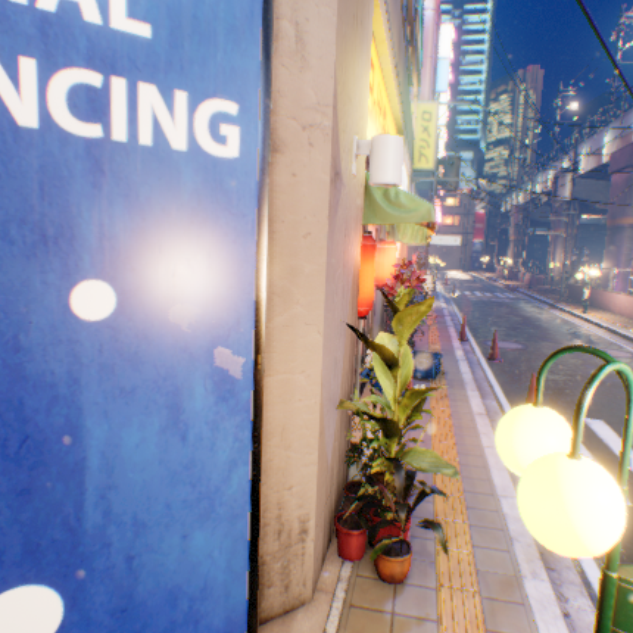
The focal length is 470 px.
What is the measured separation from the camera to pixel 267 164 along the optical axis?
2.76 metres

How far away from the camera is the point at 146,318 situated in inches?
98.8

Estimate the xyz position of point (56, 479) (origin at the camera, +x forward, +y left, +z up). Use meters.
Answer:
(2.40, 1.28, -0.80)

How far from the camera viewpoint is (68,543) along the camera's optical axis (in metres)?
2.48

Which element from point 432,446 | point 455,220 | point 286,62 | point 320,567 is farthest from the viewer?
point 455,220

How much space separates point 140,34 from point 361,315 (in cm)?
359

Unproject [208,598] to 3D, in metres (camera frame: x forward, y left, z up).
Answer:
(2.96, 0.66, -1.73)

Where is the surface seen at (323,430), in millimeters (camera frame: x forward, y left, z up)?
(3658, -60, -878)

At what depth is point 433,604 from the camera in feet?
12.1

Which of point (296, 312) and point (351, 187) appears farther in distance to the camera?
point (351, 187)

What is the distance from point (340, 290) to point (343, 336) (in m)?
0.52

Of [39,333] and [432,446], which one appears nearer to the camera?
[39,333]

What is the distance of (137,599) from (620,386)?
11453 mm

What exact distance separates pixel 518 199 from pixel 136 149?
66011 mm

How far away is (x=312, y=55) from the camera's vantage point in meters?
3.02

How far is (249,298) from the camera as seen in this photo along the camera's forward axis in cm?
280

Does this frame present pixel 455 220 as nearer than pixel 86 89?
No

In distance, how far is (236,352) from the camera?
281cm

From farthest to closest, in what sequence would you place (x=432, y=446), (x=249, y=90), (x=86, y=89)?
(x=432, y=446) > (x=249, y=90) > (x=86, y=89)

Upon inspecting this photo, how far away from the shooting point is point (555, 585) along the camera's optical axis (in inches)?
165

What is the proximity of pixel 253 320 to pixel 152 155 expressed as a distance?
1.05m

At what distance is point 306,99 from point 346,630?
3697 mm

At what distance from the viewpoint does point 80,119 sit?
7.27 feet
